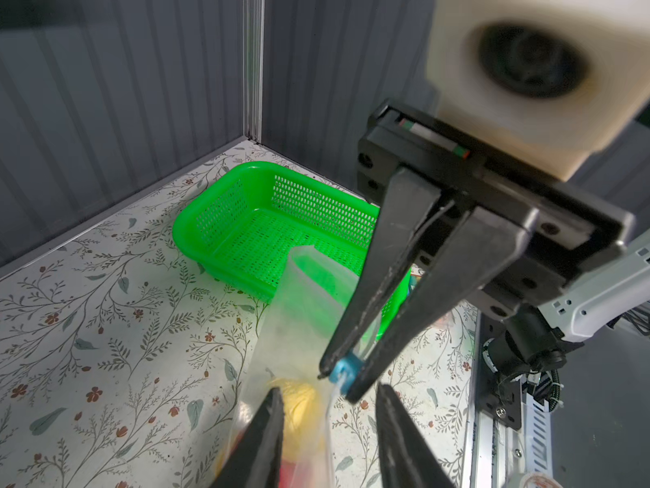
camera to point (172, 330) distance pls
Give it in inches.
About 16.4 inches.
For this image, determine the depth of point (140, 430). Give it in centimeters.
About 33.6 centimeters.
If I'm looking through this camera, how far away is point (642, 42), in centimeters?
About 4.0 centimeters.
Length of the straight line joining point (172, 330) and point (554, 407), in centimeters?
About 63.4 centimeters.
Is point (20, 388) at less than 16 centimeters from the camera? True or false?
False.
